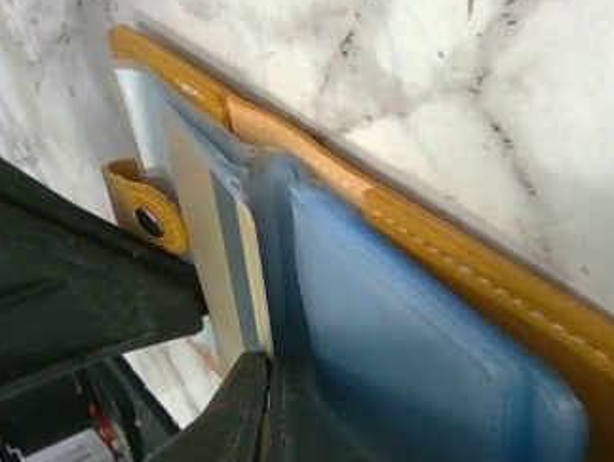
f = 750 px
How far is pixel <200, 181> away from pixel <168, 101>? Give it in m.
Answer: 0.021 m.
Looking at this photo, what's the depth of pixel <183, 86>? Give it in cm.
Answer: 15.8 cm.
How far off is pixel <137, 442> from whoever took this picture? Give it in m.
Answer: 0.448 m.
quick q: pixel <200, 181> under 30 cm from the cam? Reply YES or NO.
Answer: YES.
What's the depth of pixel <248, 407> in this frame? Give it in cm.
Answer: 10.8 cm.
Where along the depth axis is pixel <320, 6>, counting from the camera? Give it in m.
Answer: 0.112 m.
